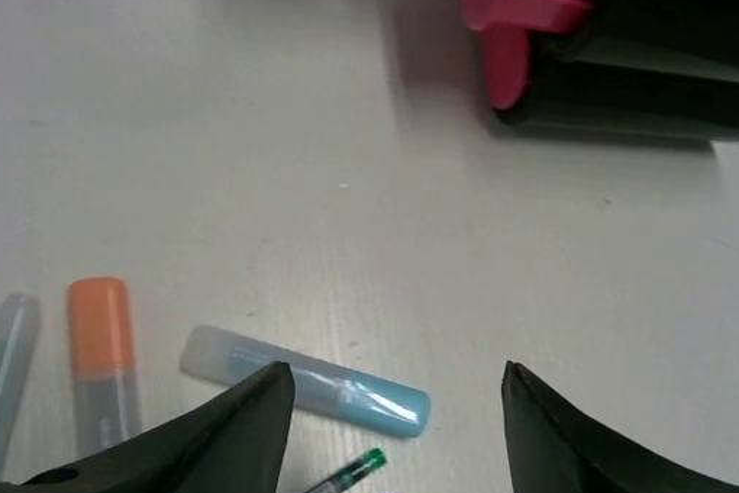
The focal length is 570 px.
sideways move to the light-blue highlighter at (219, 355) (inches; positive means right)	-3
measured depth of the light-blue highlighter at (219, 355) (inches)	10
